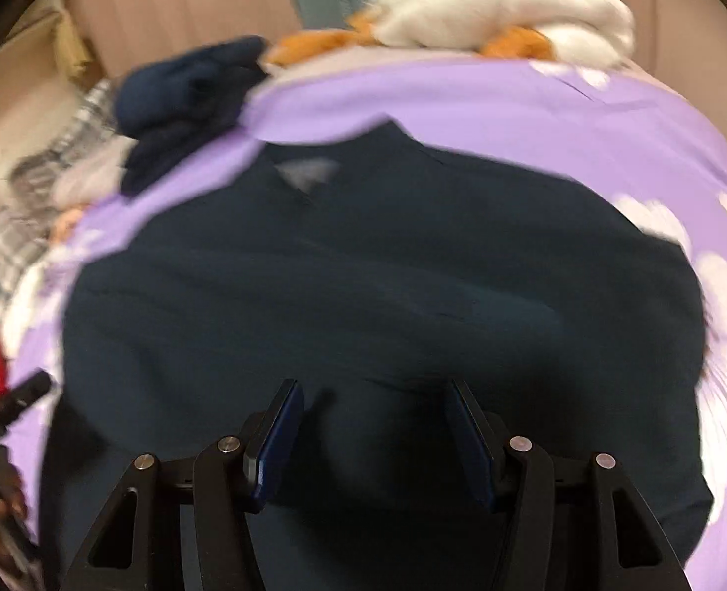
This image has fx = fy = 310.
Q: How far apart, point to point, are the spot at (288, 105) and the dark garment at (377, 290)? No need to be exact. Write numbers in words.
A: Three hundred thirty-five millimetres
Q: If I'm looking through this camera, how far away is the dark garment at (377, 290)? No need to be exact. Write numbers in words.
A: One hundred fifty-six millimetres
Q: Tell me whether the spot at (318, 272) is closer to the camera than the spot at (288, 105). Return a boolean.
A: True
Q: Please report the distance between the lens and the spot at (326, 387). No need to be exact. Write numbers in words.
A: One hundred thirty-four millimetres
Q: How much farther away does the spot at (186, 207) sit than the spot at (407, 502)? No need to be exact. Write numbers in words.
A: One hundred seventy-two millimetres
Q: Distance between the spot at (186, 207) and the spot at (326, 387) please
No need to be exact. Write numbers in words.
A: Two hundred fifty-six millimetres
